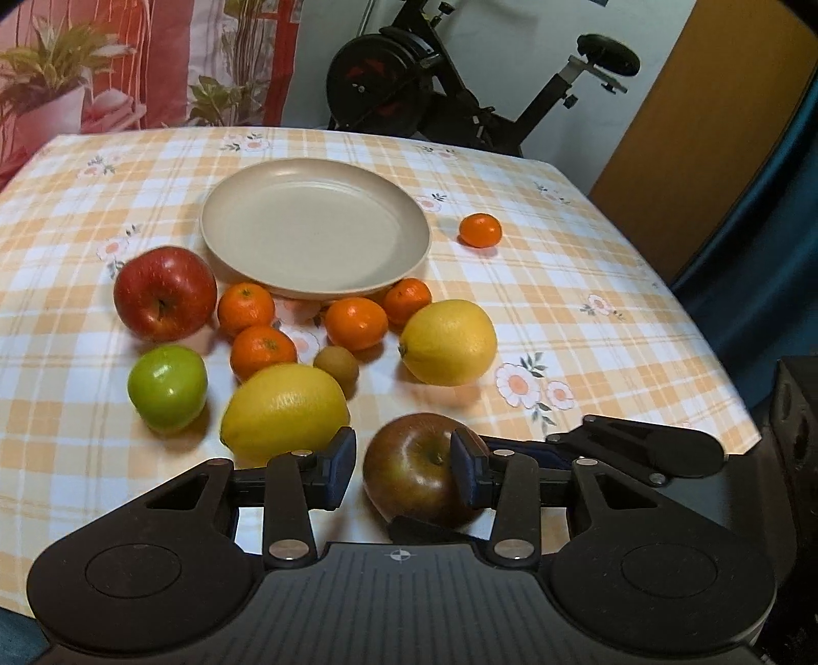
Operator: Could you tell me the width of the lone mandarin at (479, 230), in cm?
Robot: 4.5 centimeters
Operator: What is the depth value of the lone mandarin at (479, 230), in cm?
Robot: 35.5 centimeters
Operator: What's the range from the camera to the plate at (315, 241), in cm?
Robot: 30.8 centimeters
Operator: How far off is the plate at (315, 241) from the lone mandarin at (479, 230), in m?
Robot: 0.157 meters
